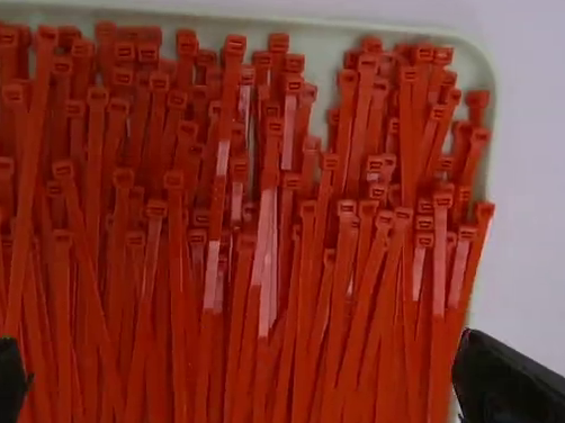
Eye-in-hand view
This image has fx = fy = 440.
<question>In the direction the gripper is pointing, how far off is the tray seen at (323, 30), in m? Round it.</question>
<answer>That'd be 0.16 m.</answer>
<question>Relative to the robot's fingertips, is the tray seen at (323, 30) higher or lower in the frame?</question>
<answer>In the frame, the tray seen at (323, 30) appears higher than the robot's fingertips.</answer>
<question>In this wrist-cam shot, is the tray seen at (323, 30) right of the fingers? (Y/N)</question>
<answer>Y</answer>
